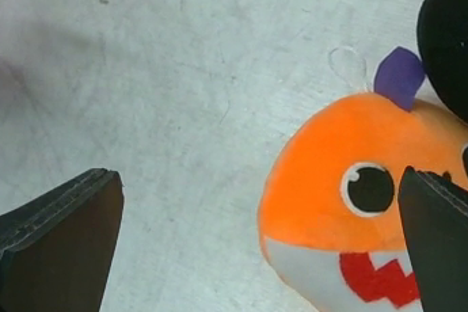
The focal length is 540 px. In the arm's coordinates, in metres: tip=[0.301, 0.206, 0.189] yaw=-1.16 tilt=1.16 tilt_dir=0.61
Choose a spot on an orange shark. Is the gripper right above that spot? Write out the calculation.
Orange shark: pixel (331, 224)
Where the gripper would land: (344, 199)
Error right in the image: about -0.006 m
Error up in the image: about -0.012 m
Image right, in the arm's axes = (cos(yaw), sin(yaw)) = (cos(-1.16), sin(-1.16)) = (0.399, -0.917)
Image up, in the arm's axes = (-sin(yaw), cos(yaw)) = (0.917, 0.399)
Move = error right * image right + error up * image up = -0.006 * (0.399, -0.917) + (-0.012) * (0.917, 0.399) = (-0.013, 0.001) m
Target = tip + move = (0.301, 0.206) + (-0.013, 0.001) = (0.288, 0.207) m
Length of the move = sqrt((-0.013)^2 + 0.001^2) = 0.013 m
Lined up (within 0.02 m)? 0.013 < 0.02, so yes
